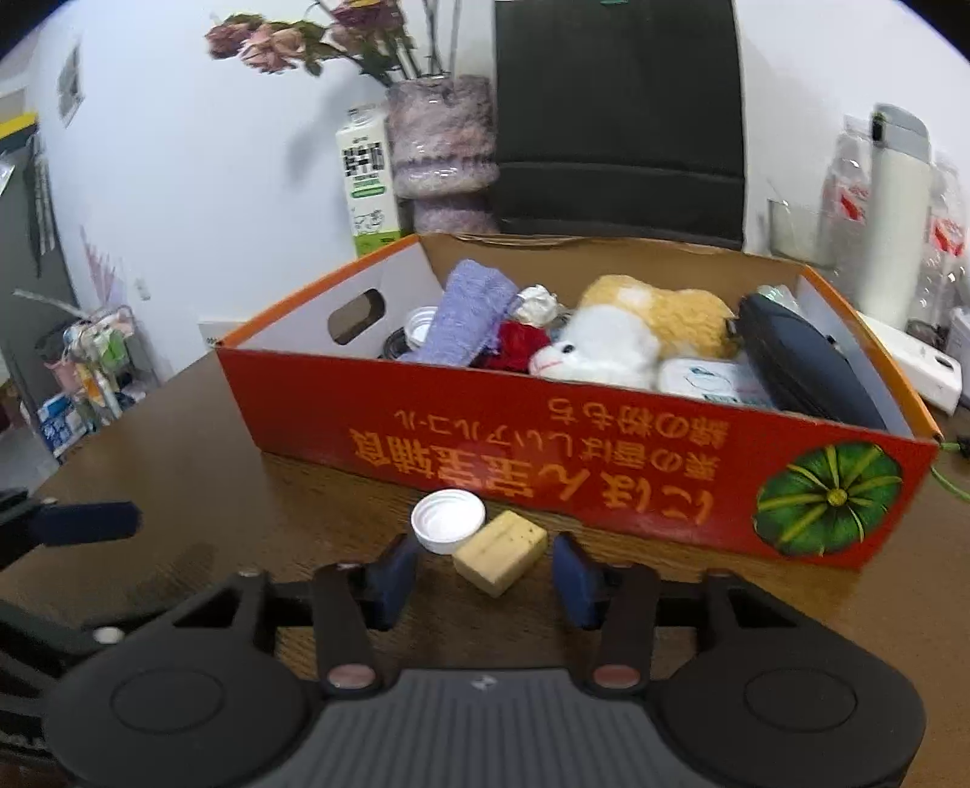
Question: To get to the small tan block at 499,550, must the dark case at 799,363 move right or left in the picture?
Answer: Left.

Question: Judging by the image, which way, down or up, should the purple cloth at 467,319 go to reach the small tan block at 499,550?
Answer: Down.

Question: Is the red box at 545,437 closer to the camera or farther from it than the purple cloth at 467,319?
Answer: Closer.

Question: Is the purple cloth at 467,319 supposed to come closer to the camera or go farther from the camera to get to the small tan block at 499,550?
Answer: Closer.

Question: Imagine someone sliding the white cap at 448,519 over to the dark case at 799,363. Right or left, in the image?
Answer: Right.

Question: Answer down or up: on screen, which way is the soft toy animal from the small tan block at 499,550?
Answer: Up.

